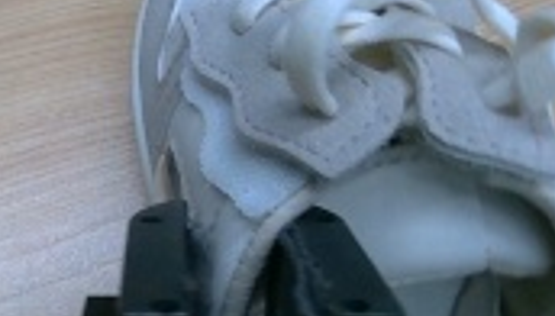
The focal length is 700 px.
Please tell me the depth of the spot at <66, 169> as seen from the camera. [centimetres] 16.4 centimetres.
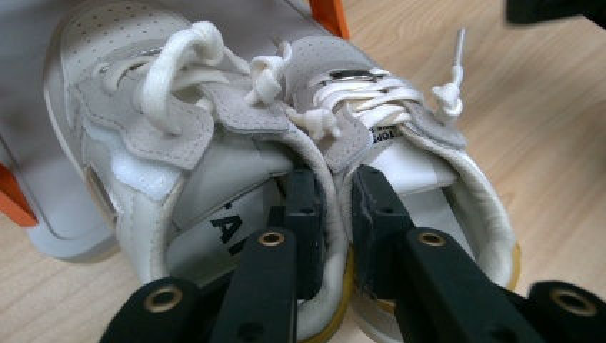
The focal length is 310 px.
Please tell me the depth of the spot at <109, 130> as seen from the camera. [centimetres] 9.1 centimetres.
